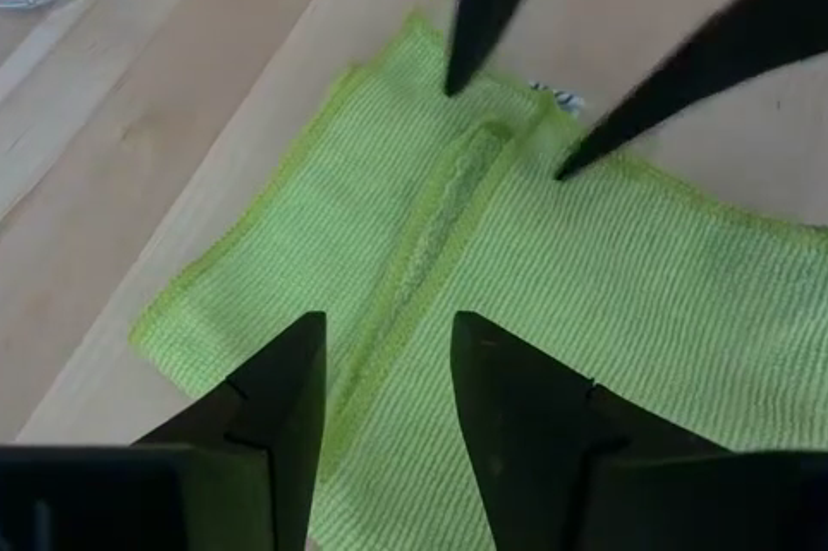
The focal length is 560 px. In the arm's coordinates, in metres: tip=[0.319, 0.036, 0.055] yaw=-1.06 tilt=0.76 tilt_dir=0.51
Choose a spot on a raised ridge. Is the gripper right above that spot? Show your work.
Raised ridge: at (445, 210)
Where the gripper would land: (373, 394)
Offset right in the picture ≈ 0.025 m
Offset up in the picture ≈ 0.061 m
Picture right, in the arm's axes = (cos(yaw), sin(yaw)) = (cos(-1.06), sin(-1.06)) = (0.489, -0.872)
Picture up, in the arm's axes = (-sin(yaw), cos(yaw)) = (0.872, 0.489)
Move = offset right · picture right + offset up · picture up = 0.025 · (0.489, -0.872) + 0.061 · (0.872, 0.489) = (0.065, 0.008) m
New position = tip + move = (0.319, 0.036) + (0.065, 0.008) = (0.384, 0.044) m
Distance to move = √(0.065² + 0.008²) = 0.065 m
Lined up (within 0.02 m)? 0.065 ≥ 0.02, so no
